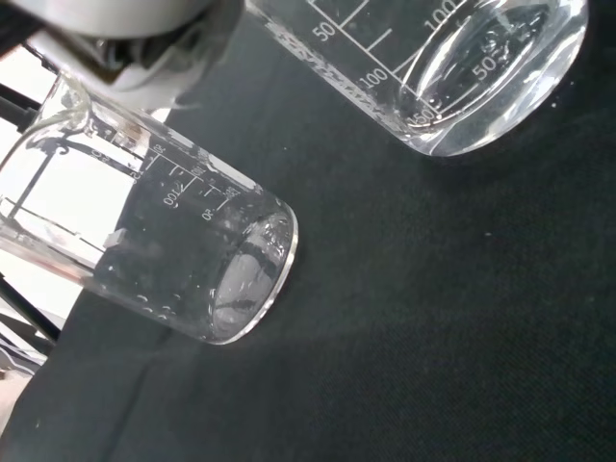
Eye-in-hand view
Is the point at (91,403) or is the point at (353,370) the farther one from the camera? Tell me briefly.
It would be the point at (91,403).
For the point at (234,137) and the point at (579,448), which is farther from the camera? Tell me briefly.
the point at (234,137)
Which is closer to the camera if you compare the point at (426,352) and the point at (27,316)? Tell me briefly.
That's the point at (426,352).
How much distance separates the camera from the point at (240,397)? Tell me briefly.
Maybe 19.7 cm.
Next, the distance between the point at (579,448) and the point at (91,403). Tell me briefly.
About 27.1 cm, straight-line.
